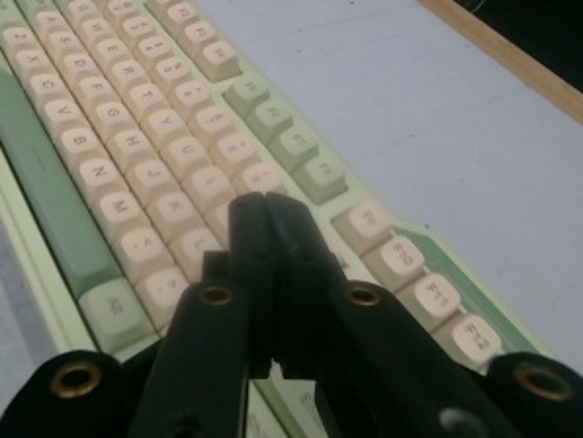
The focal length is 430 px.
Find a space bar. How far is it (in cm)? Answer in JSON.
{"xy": [89, 266], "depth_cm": 14.6}
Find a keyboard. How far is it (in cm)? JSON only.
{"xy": [128, 126], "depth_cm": 18.8}
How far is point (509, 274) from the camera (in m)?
0.221
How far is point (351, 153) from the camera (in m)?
0.251
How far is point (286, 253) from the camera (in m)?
0.081
